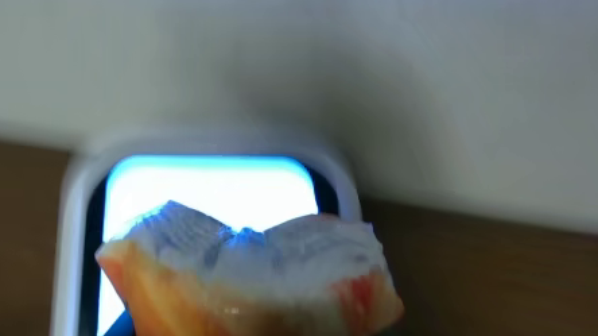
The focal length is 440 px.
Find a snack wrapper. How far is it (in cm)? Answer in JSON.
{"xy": [259, 305], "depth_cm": 6.6}
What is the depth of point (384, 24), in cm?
14.4
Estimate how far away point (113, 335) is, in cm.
7.2
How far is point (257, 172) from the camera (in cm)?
13.4
